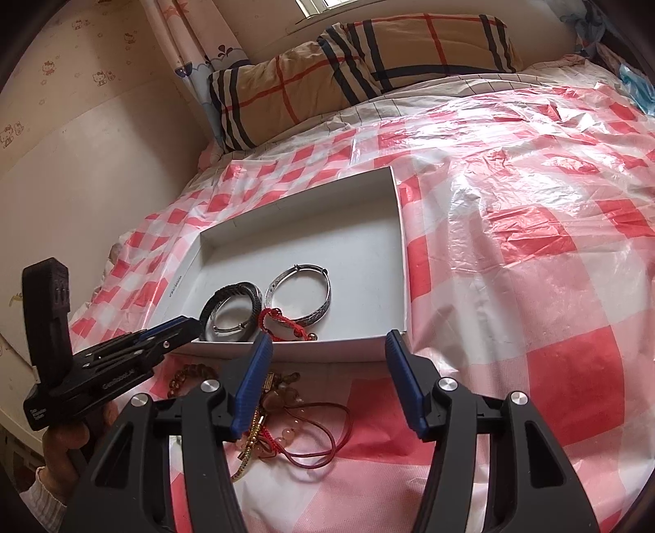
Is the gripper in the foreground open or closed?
The gripper is open, with its blue-tipped fingers spread apart.
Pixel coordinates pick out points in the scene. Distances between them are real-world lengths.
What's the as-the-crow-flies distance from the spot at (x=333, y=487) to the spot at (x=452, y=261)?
The estimated distance from the spot at (x=452, y=261) to the spot at (x=333, y=487) is 15.5 centimeters.
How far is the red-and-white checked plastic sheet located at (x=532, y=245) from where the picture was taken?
The z-distance from the camera to the red-and-white checked plastic sheet located at (x=532, y=245) is 12.4 centimeters.
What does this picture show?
A gripper with blue-tipped black fingers is held over a red-and-white checked plastic sheet, near a shallow white box with bracelets inside, more bracelets lying in front of it, and plaid pillows behind.
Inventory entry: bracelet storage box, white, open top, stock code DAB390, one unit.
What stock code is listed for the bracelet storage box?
The stock code listed is DAB390.
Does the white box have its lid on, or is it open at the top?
Open at the top
